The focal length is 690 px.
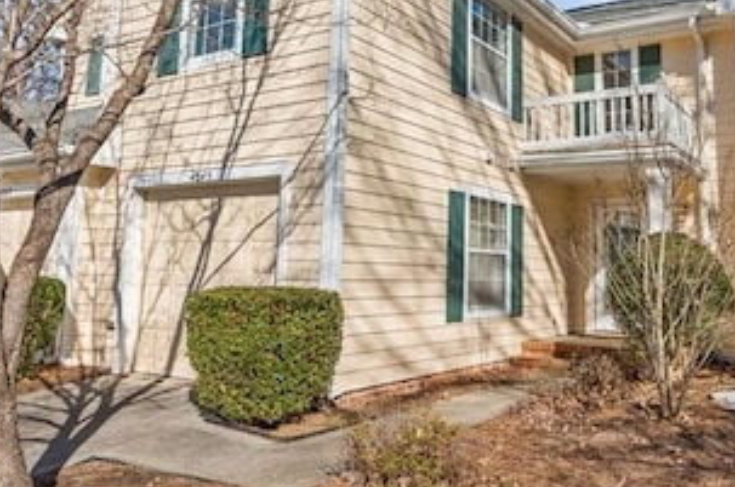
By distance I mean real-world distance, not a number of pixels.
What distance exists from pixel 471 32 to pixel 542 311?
4.66 m

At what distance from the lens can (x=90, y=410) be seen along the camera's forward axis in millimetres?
7662

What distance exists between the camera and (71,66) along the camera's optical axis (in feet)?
15.8

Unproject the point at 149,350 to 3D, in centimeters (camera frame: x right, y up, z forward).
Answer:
(-276, -131, 946)

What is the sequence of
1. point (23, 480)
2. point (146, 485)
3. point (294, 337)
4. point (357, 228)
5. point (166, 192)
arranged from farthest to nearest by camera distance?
point (166, 192) → point (357, 228) → point (294, 337) → point (146, 485) → point (23, 480)

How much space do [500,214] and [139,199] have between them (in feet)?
16.8

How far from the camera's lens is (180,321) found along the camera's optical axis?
9.15 m

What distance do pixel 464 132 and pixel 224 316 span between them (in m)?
4.48

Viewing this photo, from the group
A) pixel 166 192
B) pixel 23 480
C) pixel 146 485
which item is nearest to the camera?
pixel 23 480

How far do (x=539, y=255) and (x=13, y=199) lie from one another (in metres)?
8.35

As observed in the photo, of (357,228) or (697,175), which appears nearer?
(357,228)

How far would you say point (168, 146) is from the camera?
30.7 ft

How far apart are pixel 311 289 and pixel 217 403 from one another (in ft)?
4.40

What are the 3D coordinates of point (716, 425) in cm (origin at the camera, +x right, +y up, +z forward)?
(320, -163, 626)

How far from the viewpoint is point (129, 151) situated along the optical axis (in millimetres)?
9815

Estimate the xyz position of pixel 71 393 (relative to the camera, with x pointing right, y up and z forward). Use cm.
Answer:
(-333, -165, 855)

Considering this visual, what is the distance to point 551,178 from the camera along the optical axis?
11.3 meters

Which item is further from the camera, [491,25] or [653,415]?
[491,25]

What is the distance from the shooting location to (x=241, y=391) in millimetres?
6660

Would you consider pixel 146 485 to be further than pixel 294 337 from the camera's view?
No

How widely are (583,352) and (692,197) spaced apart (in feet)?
10.4

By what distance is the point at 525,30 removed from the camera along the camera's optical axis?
1101 centimetres

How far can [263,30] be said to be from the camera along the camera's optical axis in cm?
842
